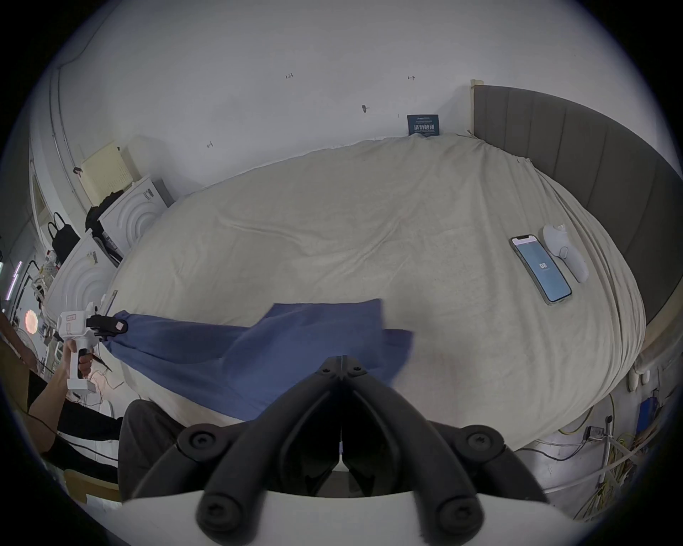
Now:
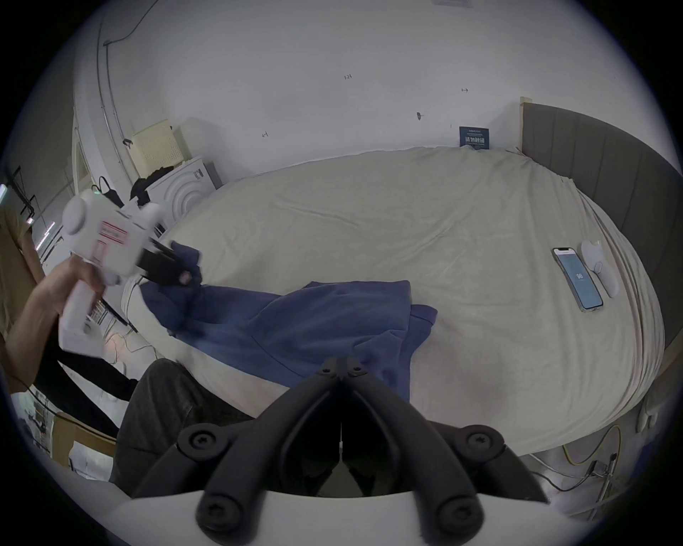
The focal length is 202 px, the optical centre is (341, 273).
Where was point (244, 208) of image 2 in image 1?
[191, 229]
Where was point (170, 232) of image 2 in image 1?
[125, 262]
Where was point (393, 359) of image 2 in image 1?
hidden
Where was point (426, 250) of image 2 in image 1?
[368, 260]
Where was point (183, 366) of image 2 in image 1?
[156, 405]
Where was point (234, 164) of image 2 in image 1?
[182, 178]
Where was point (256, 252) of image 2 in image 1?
[202, 280]
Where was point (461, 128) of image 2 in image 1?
[409, 116]
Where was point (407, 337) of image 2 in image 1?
hidden
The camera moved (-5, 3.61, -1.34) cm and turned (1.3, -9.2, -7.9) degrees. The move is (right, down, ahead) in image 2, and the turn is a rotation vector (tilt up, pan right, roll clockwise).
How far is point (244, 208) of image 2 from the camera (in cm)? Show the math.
Match in image 1: (191, 229)
Lens distortion: too large to triangulate
Depth ≈ 70.9 cm
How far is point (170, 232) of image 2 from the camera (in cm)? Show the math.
Match in image 1: (125, 262)
Lens distortion: too large to triangulate
Depth ≈ 88.0 cm
